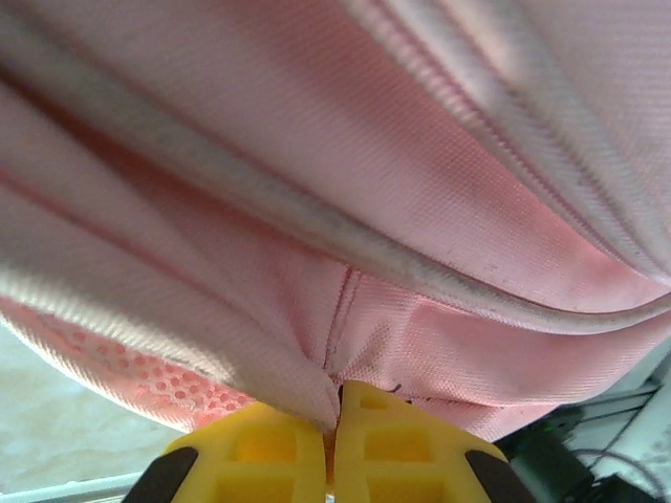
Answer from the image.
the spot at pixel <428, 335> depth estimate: 13 centimetres.
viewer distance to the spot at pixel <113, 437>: 19 centimetres.
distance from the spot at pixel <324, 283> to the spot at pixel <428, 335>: 4 centimetres.
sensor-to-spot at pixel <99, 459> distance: 19 centimetres.
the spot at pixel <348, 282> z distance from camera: 11 centimetres.
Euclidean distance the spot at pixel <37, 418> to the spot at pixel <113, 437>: 3 centimetres.
